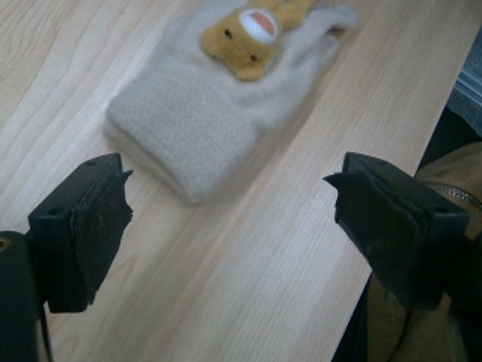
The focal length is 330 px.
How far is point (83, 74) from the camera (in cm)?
21.5
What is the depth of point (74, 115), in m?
0.206
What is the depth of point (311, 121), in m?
0.227
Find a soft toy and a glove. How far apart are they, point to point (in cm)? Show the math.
Soft toy: pixel (240, 41), depth ≈ 17.2 cm
Glove: pixel (190, 116), depth ≈ 17.2 cm
Gap in the image plane ≈ 4.8 cm
Depth gap = 17.2 - 17.2 = 0.0 cm
Distance = √(gap in the image plane² + depth gap²) = √(4.8² + 0.0²) = 4.8 cm
